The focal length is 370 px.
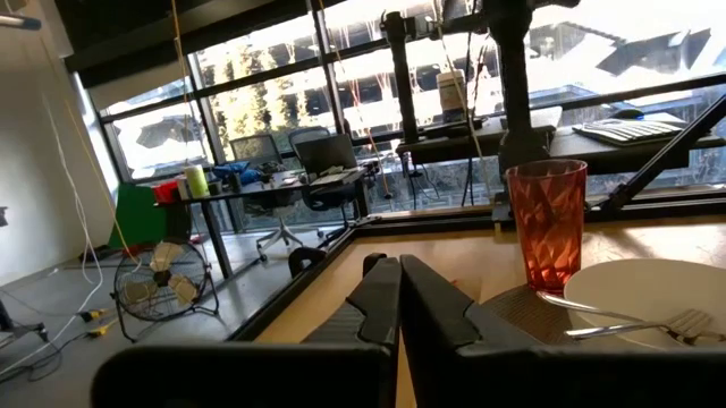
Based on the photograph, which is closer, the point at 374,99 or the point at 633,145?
the point at 633,145

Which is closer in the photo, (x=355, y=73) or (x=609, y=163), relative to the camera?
(x=609, y=163)

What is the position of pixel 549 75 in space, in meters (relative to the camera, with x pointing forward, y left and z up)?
(2.589, -1.303, 0.936)

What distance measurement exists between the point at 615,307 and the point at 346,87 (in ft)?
9.06

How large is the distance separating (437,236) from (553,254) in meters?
0.31

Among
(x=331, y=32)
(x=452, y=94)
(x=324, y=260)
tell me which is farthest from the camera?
(x=331, y=32)

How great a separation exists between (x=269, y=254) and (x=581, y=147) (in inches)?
88.74

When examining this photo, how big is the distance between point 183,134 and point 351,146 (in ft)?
7.48

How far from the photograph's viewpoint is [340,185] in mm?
1722

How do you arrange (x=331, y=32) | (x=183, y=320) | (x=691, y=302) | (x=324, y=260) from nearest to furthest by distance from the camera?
(x=691, y=302), (x=324, y=260), (x=183, y=320), (x=331, y=32)

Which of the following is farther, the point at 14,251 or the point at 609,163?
the point at 14,251

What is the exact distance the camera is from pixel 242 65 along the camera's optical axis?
3.10m

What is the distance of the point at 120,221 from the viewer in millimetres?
2684

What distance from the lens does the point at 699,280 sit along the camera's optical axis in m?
0.35

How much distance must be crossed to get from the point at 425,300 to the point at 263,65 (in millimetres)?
3318

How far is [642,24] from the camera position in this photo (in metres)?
2.35

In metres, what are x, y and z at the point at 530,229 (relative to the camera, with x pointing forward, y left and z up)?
(0.435, -0.195, -0.027)

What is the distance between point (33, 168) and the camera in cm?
335.5

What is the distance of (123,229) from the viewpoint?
8.738ft

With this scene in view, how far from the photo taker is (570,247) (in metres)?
0.42

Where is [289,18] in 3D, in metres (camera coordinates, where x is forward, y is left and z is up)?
(2.833, 0.594, 1.463)

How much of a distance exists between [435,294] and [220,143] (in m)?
3.62

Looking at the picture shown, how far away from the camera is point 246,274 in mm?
2426
